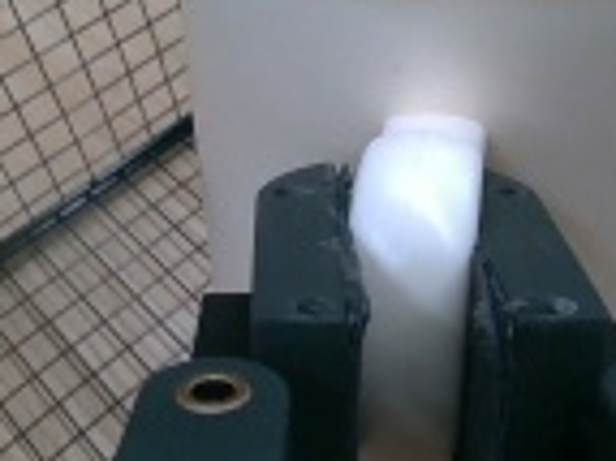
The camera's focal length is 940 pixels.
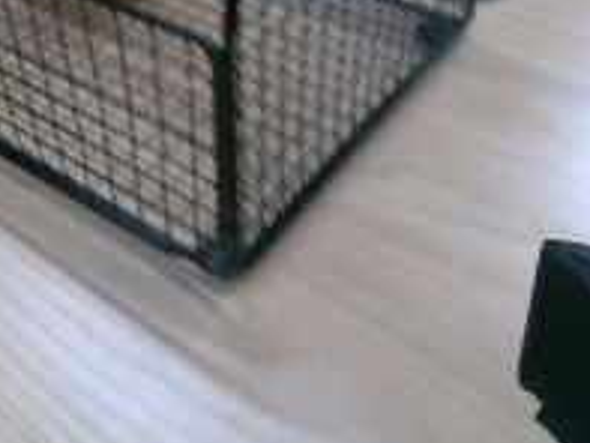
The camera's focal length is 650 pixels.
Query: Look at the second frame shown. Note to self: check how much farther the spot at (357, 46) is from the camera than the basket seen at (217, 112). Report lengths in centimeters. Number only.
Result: 16.2
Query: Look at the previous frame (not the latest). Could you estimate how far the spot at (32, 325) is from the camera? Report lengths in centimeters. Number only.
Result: 29.7
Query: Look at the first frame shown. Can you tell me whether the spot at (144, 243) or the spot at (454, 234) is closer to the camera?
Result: spot at (454, 234)
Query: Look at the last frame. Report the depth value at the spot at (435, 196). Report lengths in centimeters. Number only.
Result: 27.5
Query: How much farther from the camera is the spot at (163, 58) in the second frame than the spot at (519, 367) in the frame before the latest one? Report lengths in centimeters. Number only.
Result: 24.7
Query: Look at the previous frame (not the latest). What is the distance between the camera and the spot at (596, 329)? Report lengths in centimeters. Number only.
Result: 7.2
